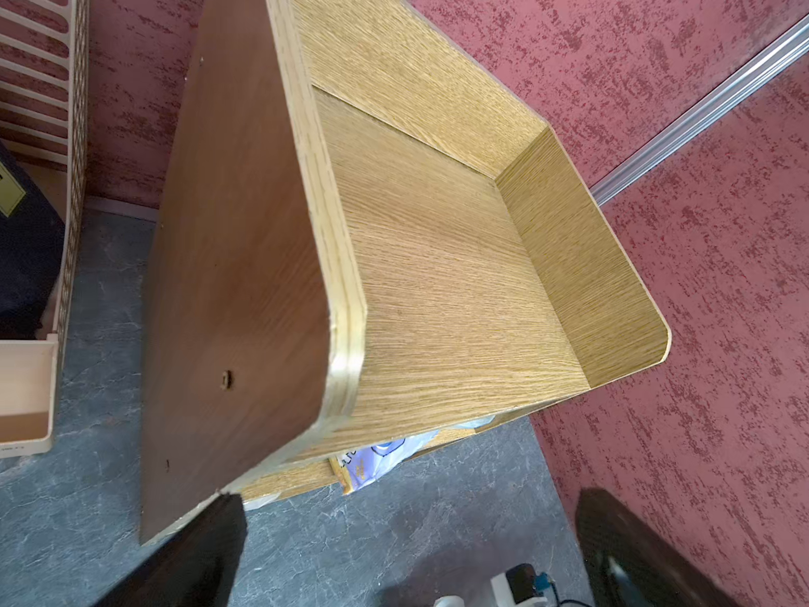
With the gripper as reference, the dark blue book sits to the left.
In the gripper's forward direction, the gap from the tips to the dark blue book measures 0.243 m.
